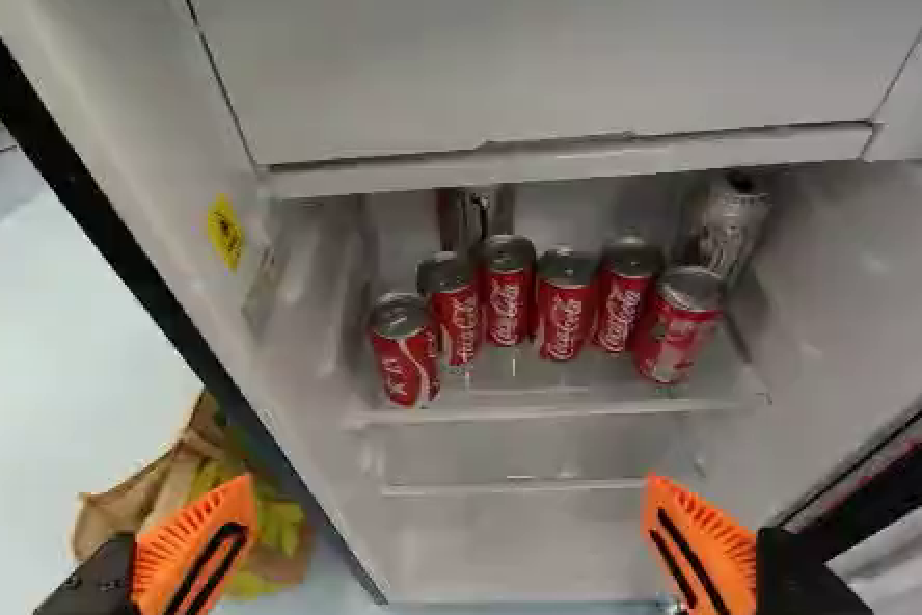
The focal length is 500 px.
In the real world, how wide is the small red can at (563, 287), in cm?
5.2
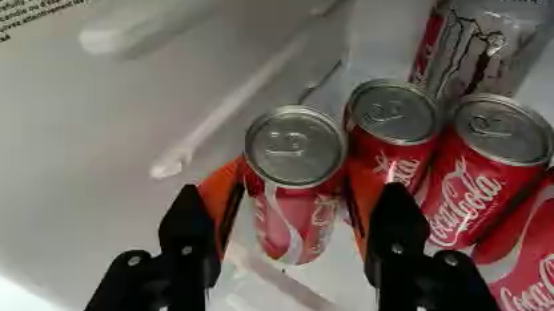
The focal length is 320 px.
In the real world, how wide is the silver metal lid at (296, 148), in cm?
4.9
